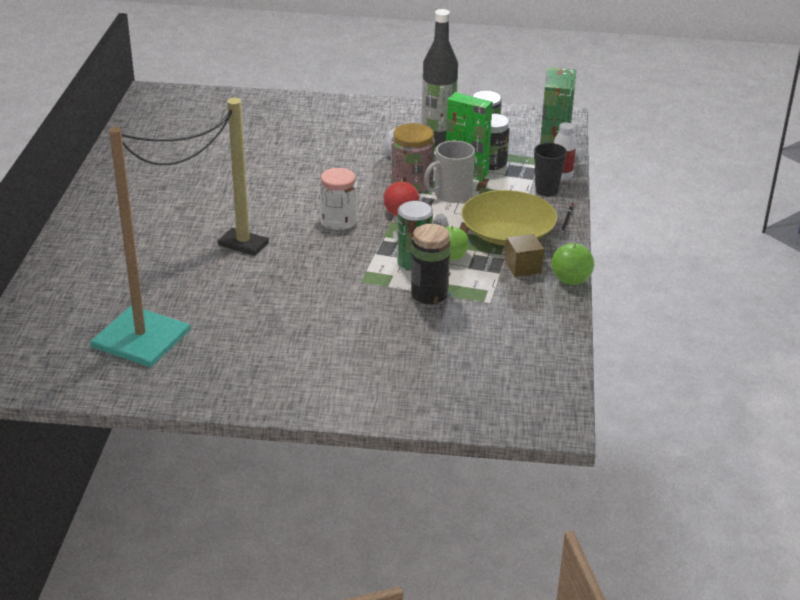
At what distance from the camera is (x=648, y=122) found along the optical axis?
4514 mm

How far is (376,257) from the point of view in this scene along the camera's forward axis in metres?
2.539

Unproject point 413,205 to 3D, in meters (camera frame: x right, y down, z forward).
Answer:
(0.025, -0.177, 2.463)

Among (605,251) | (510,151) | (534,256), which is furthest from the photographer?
(605,251)

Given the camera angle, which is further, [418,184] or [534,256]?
[418,184]

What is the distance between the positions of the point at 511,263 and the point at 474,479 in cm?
74.1

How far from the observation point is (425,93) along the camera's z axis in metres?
2.841

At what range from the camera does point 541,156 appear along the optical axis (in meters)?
2.678

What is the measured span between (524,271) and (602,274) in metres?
1.309

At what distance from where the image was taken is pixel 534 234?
2.514 meters

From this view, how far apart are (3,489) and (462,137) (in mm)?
1154

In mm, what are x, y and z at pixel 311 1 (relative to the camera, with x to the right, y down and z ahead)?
(-350, -1181, 5201)

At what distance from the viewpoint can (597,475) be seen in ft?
10.079

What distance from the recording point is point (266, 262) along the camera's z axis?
2.522 meters

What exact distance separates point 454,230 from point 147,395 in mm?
678

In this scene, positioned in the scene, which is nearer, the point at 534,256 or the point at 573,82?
the point at 534,256

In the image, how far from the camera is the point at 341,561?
9.320 feet
